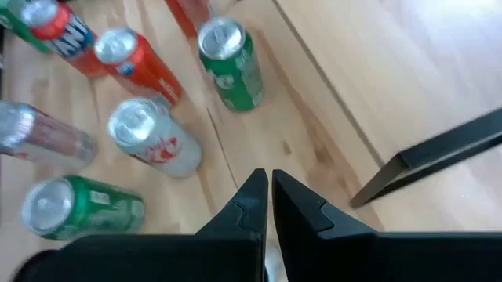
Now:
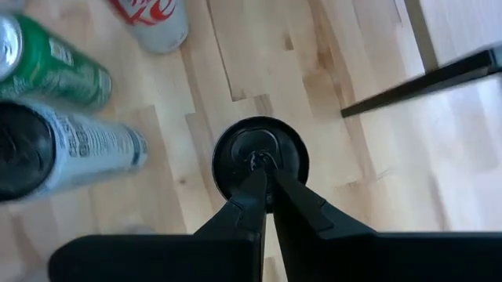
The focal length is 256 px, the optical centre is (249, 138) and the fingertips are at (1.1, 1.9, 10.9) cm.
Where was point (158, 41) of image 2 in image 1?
[175, 170]
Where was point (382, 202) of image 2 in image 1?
out of view
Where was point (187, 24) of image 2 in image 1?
[200, 151]
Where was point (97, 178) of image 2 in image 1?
out of view
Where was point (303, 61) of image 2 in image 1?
[302, 161]
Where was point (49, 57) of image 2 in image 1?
[90, 204]
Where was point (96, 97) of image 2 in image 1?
[131, 223]
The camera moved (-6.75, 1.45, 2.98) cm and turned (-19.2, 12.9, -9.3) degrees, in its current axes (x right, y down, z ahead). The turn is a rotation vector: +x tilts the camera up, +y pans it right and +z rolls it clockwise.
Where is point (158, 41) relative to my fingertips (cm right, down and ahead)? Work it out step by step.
In image 1: (175, 170)
Lens distortion: small
Without the rotation = (175, 170) rotated by (19.2, -12.9, 9.3) degrees = (107, 63)
Disparity in x = 107 - 158 = -51 px
Pixels from centre = 107 - 249 = -142 px
Depth = (focal length · move right - pixels from centre · move ahead) / disparity = (256 · (-6.75) - (-142) · 2.98) / (-51) = (-1728 - (-423.16)) / (-51) = -1304.84 / (-51) = 25.6 cm
Right of the camera ≈ -9.3 cm
Down from the camera ≈ -9.9 cm
From the fingertips = (right, down, depth) - fingertips = (-9.3, -9.9, 25.6) - (1.1, 1.9, 10.9) = (-10.4, -11.8, 14.7) cm
Is that point where the fingertips would close? no
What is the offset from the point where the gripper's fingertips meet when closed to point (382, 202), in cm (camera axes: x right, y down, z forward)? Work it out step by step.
In image 1: out of view, so can't triangulate
Depth ≈ 30.6 cm
Right of the camera ≈ 16.1 cm
Down from the camera ≈ 7.7 cm
From the fingertips = (right, down, depth) - fingertips = (16.1, 7.7, 30.6) - (1.1, 1.9, 10.9) = (15.0, 5.8, 19.7) cm
Is that point where the fingertips would close? no
